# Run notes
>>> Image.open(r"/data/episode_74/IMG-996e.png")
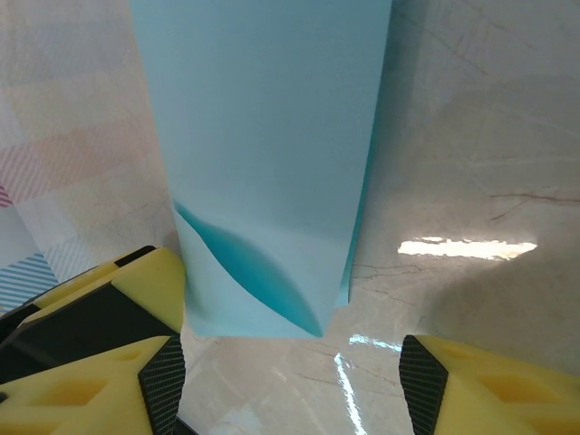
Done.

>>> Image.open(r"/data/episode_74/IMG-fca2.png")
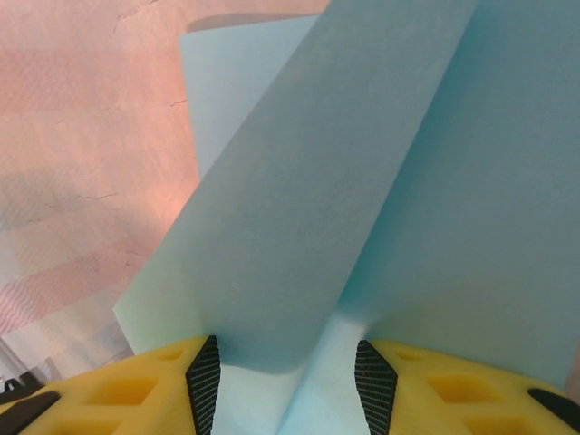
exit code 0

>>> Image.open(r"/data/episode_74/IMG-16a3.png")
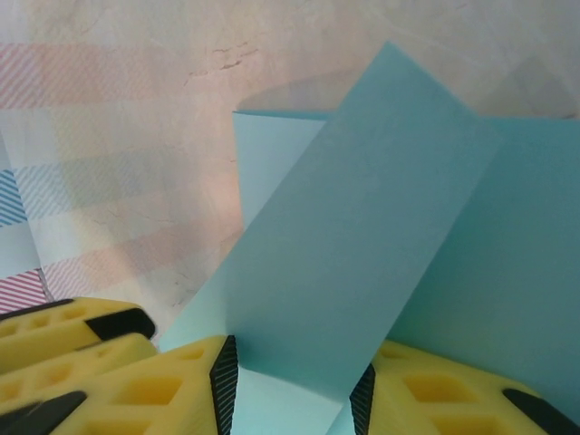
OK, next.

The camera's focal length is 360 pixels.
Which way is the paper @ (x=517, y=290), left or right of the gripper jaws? right
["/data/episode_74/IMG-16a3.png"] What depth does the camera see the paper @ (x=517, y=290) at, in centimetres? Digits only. 6
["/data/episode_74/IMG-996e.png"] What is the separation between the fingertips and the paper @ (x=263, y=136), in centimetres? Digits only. 6
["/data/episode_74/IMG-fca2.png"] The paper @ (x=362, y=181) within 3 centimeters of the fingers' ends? No
